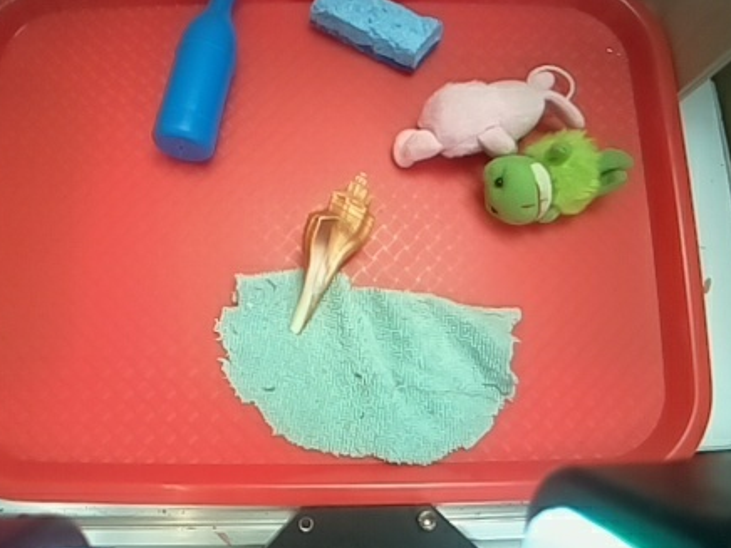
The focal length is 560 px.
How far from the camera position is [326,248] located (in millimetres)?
295

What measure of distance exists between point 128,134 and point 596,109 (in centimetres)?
27.2

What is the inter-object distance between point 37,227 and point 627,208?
33.5 cm

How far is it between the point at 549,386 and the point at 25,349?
0.287m

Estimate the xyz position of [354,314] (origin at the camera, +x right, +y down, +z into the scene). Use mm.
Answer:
(-6, 21, 293)

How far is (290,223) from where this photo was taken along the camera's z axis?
1.009 feet

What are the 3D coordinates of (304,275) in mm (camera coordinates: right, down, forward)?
(-32, 1, 296)

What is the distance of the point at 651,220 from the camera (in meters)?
0.328

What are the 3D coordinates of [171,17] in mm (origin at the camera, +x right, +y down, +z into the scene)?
(-114, -152, 327)

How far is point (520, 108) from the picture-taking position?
30.9cm

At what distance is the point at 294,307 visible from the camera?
0.294 metres

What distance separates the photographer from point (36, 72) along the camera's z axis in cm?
31.3

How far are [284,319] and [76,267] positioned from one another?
119 millimetres

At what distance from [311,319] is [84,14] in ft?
0.752

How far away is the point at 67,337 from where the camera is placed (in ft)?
0.935

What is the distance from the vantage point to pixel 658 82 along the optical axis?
0.334 metres

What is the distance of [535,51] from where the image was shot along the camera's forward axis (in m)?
0.342

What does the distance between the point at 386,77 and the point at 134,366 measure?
216 mm
